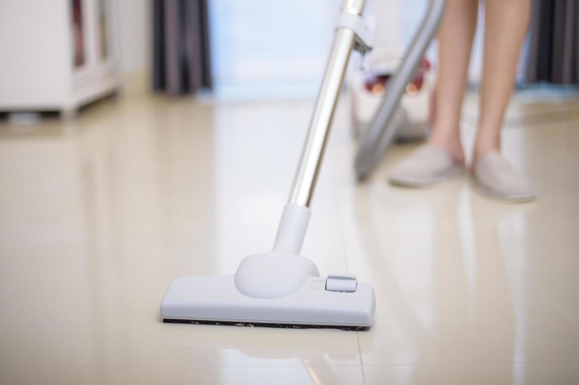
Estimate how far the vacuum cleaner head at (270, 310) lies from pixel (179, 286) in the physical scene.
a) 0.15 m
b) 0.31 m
a

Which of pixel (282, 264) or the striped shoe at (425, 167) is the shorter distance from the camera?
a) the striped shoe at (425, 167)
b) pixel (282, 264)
b

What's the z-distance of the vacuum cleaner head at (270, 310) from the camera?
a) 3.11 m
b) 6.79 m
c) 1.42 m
c

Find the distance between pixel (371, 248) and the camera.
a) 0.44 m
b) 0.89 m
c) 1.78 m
c

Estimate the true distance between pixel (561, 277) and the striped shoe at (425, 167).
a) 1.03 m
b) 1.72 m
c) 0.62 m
c

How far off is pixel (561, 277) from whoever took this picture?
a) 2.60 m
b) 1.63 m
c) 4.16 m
b

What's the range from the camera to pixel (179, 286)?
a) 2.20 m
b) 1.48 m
b

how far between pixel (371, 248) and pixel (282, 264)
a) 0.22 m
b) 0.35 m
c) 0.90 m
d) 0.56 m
b

